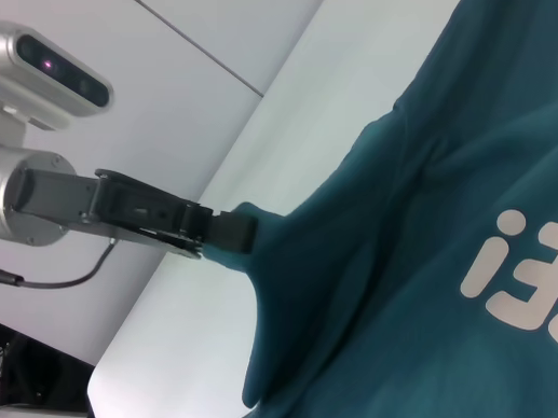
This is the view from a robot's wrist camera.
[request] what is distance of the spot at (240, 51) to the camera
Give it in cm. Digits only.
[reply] 81.5
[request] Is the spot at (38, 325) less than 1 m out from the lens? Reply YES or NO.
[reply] YES
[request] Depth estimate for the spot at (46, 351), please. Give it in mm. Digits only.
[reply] 1713
